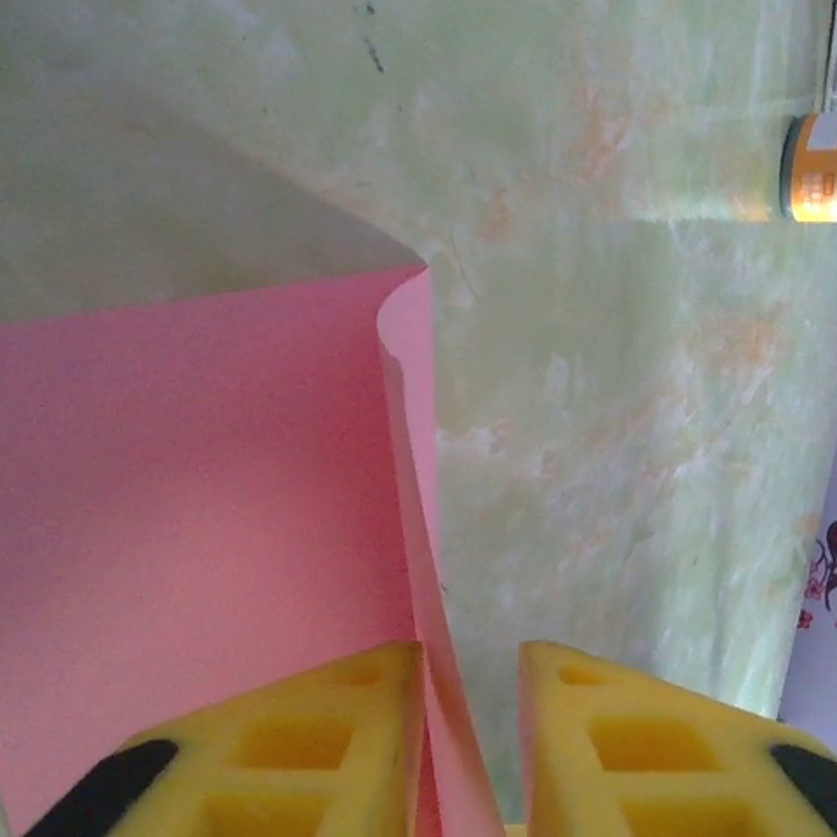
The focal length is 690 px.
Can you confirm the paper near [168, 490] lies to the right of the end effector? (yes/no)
No

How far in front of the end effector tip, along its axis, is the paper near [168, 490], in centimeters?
2.2 cm

